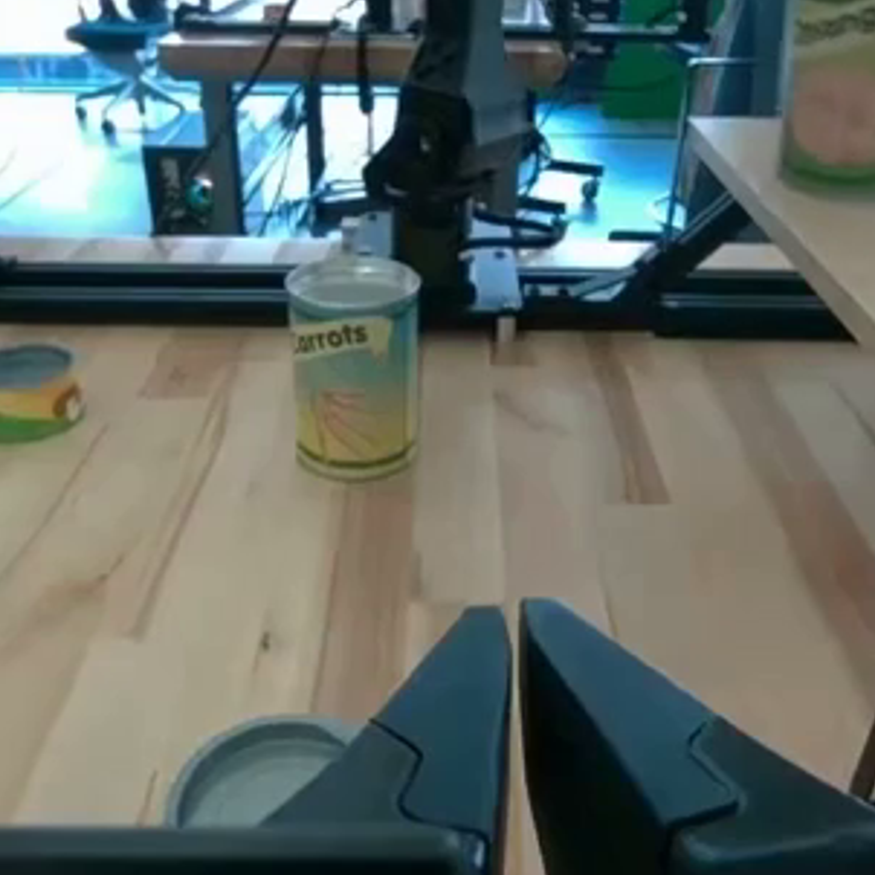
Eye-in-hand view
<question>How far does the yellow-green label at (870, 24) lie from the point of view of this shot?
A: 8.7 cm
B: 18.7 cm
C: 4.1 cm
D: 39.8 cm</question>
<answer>D</answer>
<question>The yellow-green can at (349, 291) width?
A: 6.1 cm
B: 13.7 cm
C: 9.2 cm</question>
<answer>A</answer>
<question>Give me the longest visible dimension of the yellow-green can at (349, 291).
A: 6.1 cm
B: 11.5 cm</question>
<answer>B</answer>
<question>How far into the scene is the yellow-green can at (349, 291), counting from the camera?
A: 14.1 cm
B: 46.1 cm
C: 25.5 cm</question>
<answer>B</answer>
